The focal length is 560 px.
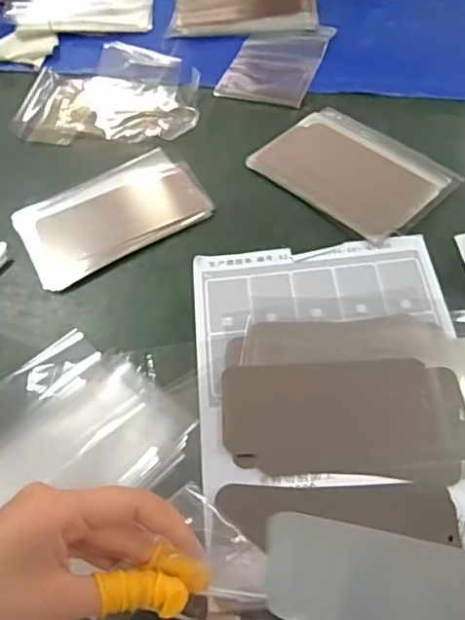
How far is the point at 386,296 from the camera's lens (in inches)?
18.79

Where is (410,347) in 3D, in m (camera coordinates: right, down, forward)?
(0.142, 0.031, 0.443)

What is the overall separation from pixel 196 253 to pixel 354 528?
275 millimetres

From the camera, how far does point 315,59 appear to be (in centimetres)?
67.6

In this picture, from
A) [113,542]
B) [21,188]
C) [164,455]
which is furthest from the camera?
[21,188]

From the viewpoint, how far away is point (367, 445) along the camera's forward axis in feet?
1.30

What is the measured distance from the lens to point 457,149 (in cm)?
56.6

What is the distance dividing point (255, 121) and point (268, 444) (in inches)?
14.68

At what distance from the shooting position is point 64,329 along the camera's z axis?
47.9 cm

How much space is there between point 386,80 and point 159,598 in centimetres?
59.4

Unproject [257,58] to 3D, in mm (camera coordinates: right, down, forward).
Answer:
(31, -299, 687)

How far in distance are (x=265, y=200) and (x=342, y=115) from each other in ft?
0.48

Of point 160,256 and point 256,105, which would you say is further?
point 256,105

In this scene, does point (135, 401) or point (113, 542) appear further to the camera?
point (135, 401)

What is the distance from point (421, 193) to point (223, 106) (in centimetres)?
24.5

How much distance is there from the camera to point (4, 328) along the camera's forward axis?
0.48 metres

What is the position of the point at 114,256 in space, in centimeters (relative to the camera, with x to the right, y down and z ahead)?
(-10.8, -4.8, 51.6)

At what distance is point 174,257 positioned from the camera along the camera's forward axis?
1.692ft

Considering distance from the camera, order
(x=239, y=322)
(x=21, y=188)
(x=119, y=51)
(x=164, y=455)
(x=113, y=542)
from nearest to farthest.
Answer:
(x=113, y=542), (x=164, y=455), (x=239, y=322), (x=21, y=188), (x=119, y=51)

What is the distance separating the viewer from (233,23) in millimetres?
729

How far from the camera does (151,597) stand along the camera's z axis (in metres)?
0.26

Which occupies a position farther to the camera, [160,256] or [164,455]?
[160,256]

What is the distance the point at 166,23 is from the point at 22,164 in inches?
11.40
